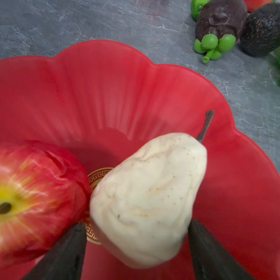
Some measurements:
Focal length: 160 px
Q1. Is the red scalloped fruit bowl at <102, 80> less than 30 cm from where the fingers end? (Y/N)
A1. Y

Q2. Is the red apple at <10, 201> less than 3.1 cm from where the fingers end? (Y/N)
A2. N

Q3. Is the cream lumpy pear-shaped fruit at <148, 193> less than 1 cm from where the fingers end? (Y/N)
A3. N

